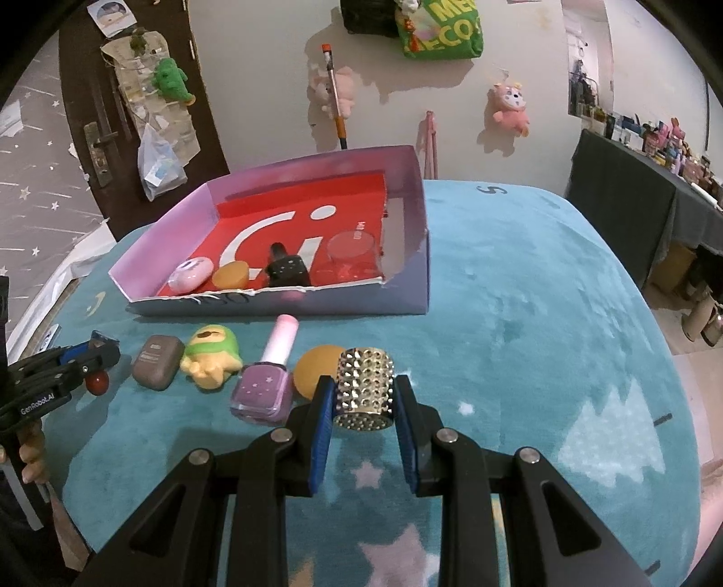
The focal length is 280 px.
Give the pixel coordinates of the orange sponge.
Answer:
(316,368)

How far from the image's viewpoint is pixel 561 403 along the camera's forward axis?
0.129 m

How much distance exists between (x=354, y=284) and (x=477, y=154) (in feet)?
4.160

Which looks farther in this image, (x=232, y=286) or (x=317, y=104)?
(x=317, y=104)

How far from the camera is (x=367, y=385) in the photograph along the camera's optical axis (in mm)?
110

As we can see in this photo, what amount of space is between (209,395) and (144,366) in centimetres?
7.2

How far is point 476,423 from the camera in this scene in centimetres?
13.5

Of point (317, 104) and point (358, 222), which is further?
point (317, 104)

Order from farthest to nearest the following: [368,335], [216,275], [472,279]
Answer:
[216,275]
[472,279]
[368,335]

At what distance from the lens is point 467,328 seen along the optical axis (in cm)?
18.1

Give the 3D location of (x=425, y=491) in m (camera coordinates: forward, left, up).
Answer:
(0.066, -0.018, -0.051)

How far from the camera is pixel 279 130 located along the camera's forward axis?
3.582 ft

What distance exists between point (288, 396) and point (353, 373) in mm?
60

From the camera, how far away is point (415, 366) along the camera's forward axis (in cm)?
16.7

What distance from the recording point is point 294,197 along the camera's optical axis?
13.66 inches

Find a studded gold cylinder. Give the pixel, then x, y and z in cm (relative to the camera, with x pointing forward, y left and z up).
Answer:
(365, 387), at (10.9, -0.1, -3.0)

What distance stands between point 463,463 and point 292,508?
102mm

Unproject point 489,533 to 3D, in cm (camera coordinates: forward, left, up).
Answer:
(4.1, -2.7, -4.7)

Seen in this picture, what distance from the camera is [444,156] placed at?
1.098 metres
